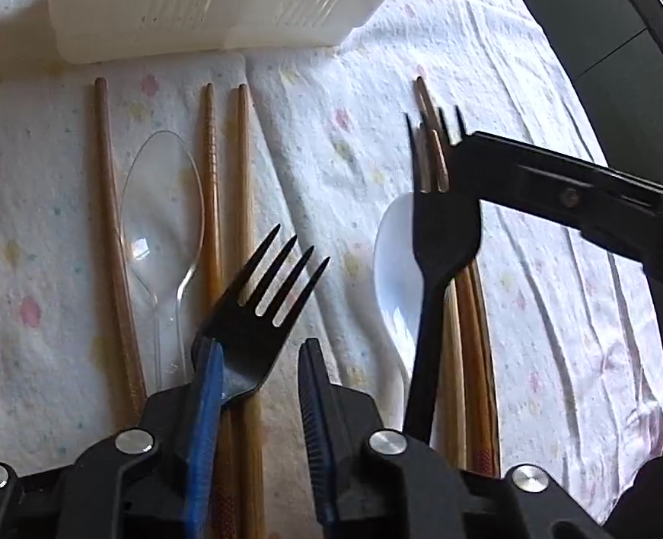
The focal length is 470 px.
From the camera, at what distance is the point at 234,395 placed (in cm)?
13.4

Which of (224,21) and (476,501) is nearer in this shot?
(476,501)

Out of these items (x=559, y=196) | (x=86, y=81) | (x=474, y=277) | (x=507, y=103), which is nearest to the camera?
(x=559, y=196)

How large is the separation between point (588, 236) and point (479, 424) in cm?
10.3

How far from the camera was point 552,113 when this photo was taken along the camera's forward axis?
0.294m

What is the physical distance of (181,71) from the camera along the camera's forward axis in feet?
0.526

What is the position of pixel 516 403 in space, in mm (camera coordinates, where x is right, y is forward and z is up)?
(89, 205, -63)

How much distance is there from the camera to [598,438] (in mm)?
234

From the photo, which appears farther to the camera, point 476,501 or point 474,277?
point 474,277

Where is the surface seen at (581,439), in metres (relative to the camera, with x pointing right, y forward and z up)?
(0.144, 0.225, -0.096)

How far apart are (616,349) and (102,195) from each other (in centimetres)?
29.9

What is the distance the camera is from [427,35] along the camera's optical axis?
24.3cm

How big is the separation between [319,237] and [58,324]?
9.6 centimetres

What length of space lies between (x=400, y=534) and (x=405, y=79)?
21.0cm

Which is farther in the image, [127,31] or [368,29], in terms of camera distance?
[368,29]

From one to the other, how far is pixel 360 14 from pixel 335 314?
12.6 cm

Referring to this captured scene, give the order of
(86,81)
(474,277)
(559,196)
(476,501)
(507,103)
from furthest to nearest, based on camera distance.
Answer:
1. (507,103)
2. (474,277)
3. (86,81)
4. (559,196)
5. (476,501)

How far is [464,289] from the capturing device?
0.201 meters

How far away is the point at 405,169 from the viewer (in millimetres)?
204

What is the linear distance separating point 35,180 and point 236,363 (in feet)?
0.289

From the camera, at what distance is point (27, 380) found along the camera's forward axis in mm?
114

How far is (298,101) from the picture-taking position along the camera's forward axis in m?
0.184

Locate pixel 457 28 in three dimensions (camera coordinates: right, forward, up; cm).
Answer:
(8.5, 26.1, 14.8)
